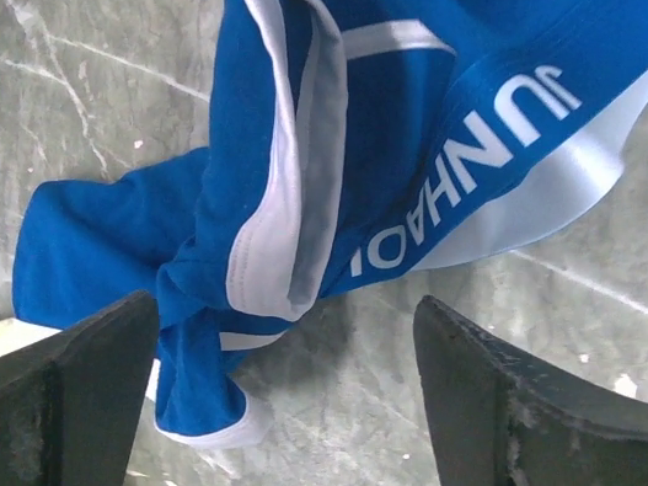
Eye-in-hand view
Q1. In this picture, how far from the camera is pixel <17, 128>? Roughly is fine. Don't use digits.
A1. Eleven inches

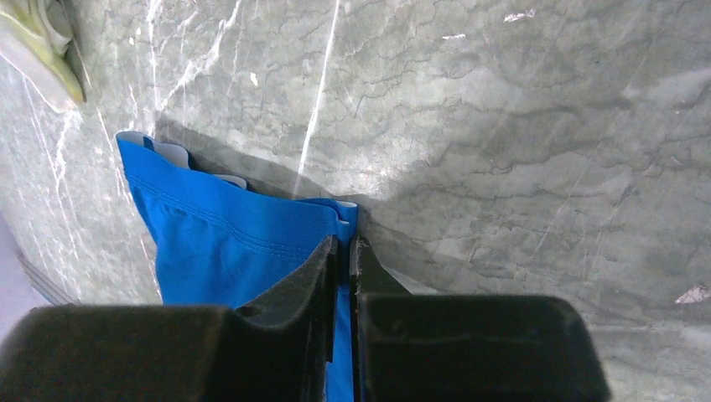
Q2. In this picture, how far from the camera is pixel <635, 370>? Roughly is fine. Don't use digits.
A2. Four inches

